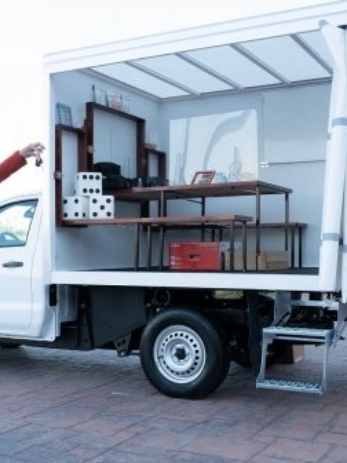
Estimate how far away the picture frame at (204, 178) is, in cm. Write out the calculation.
Edges: (192, 178), (215, 176)
True size: about 23.9 cm
Apparent size = sqrt((215 - 192)^2 + (178 - 176)^2) = 23 px
Focal length: about 720 px
Depth = focal length * true size / apparent size = 720 * 23.9 / 23 = 748.2 cm
